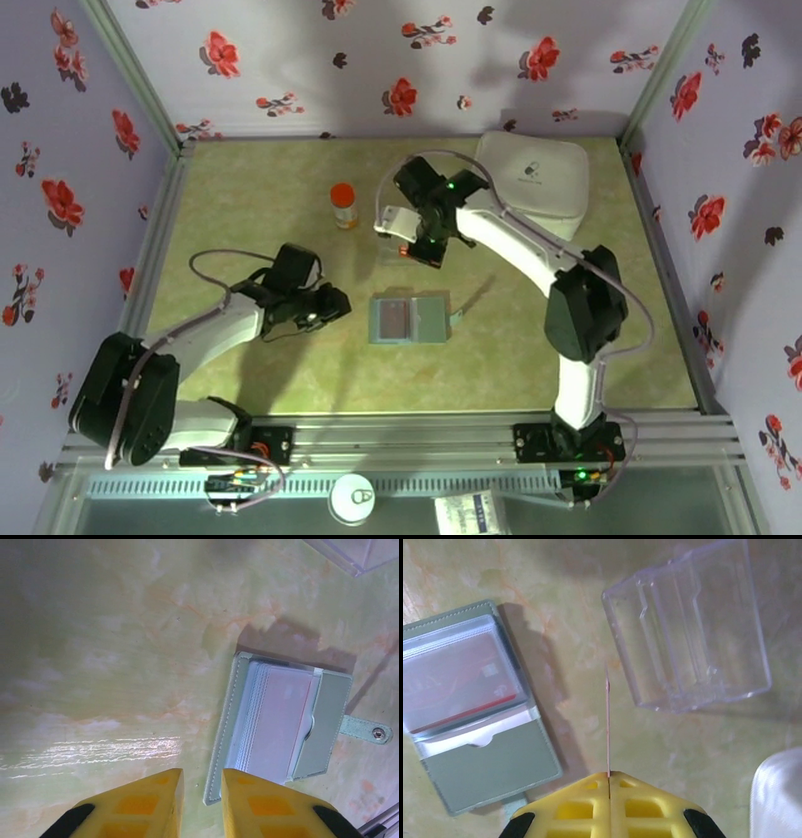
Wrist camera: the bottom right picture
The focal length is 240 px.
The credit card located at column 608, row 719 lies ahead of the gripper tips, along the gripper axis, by 119 millimeters.
